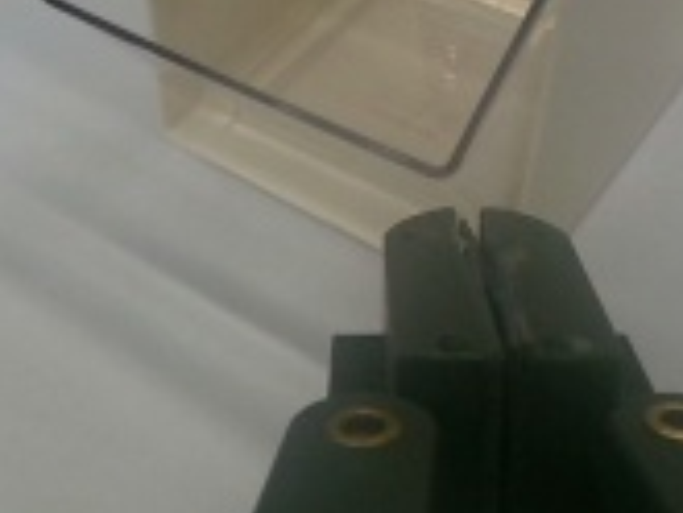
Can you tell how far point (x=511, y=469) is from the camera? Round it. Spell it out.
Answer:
eight centimetres
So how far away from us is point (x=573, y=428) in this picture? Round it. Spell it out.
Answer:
eight centimetres
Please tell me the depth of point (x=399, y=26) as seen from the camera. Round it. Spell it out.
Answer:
thirty-three centimetres
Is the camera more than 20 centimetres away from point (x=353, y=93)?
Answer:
yes
